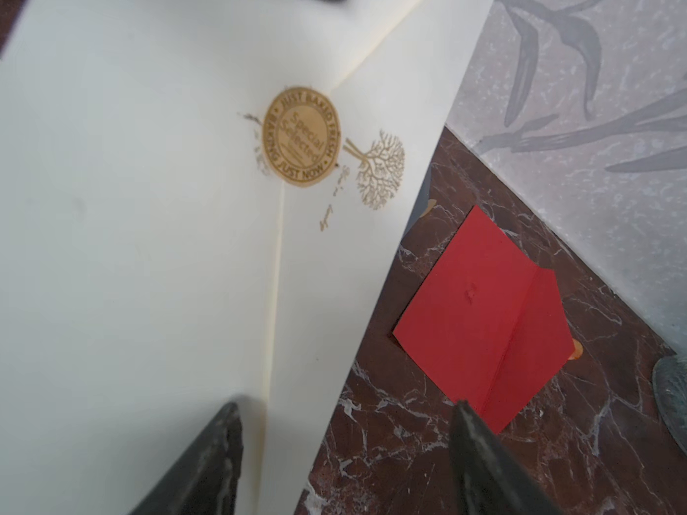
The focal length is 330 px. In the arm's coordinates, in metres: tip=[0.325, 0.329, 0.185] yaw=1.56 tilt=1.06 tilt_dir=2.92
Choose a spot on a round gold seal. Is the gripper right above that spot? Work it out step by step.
Round gold seal: pixel (300, 123)
Spot straight below the gripper: (327, 420)
Error right in the picture: about -0.028 m
Error up in the picture: about 0.068 m
Picture right, in the arm's axes = (cos(yaw), sin(yaw)) = (cos(1.56), sin(1.56)) = (0.011, 1.000)
Picture up, in the arm's axes = (-sin(yaw), cos(yaw)) = (-1.000, 0.011)
Move = error right * picture right + error up * picture up = -0.028 * (0.011, 1.000) + 0.068 * (-1.000, 0.011) = (-0.068, -0.027) m
New position = tip + move = (0.325, 0.329) + (-0.068, -0.027) = (0.257, 0.302) m
Length of the move = sqrt((-0.068)^2 + (-0.027)^2) = 0.073 m
Lined up (within 0.02 m)? 0.073 >= 0.02, so no
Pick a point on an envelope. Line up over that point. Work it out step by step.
Envelope: pixel (126, 283)
Spot straight below the gripper: (327, 420)
Error right in the picture: about -0.061 m
Error up in the picture: about 0.023 m
Picture right, in the arm's axes = (cos(yaw), sin(yaw)) = (cos(1.56), sin(1.56)) = (0.011, 1.000)
Picture up, in the arm's axes = (-sin(yaw), cos(yaw)) = (-1.000, 0.011)
Move = error right * picture right + error up * picture up = -0.061 * (0.011, 1.000) + 0.023 * (-1.000, 0.011) = (-0.024, -0.061) m
New position = tip + move = (0.325, 0.329) + (-0.024, -0.061) = (0.301, 0.268) m
Length of the move = sqrt((-0.024)^2 + (-0.061)^2) = 0.066 m
Lined up already (within 0.02 m)? 0.066 >= 0.02, so no
